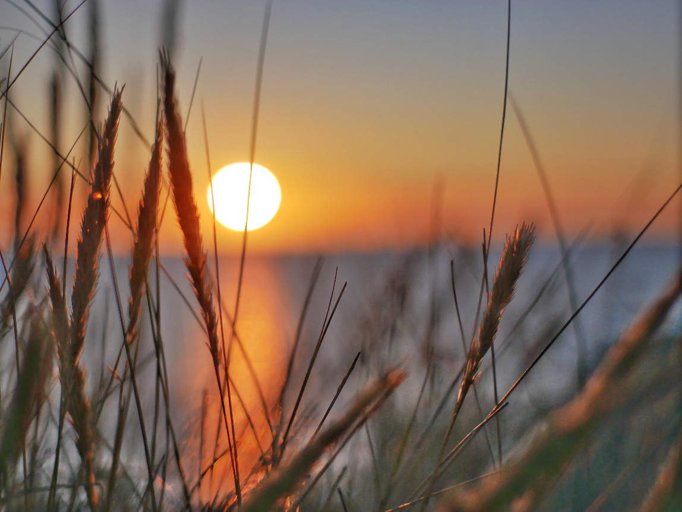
The picture puts the reed near (195, 248) at a depth of 54 centimeters.
